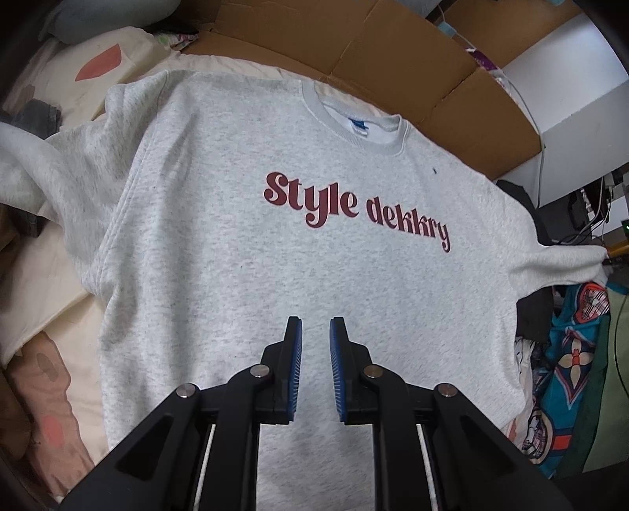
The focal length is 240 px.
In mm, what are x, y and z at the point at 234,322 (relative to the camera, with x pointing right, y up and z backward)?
(-72, -51, -208)

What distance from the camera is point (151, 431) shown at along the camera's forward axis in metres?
0.048

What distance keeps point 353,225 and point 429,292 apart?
144mm

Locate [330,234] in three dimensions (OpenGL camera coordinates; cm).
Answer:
(1.8, 3.5, -26.8)

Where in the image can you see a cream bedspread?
(43, 252)

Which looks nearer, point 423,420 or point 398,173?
point 423,420

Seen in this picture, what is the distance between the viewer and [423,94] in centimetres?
34.0

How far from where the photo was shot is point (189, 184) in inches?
8.60

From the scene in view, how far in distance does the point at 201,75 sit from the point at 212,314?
33.8cm

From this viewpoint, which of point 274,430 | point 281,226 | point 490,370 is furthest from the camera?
point 490,370

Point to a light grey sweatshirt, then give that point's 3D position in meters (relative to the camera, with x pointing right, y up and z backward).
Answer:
(243,252), at (-0.068, 0.013, -0.227)

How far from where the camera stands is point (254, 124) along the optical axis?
26.3 centimetres

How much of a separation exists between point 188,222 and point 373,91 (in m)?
0.406

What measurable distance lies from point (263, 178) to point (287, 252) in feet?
0.293

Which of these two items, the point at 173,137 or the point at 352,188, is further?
the point at 352,188

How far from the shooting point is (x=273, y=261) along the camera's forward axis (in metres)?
0.236

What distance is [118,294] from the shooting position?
0.548ft

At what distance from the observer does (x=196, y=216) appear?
0.216 metres

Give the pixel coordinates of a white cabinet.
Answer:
[582,102]

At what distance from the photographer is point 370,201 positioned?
0.305m
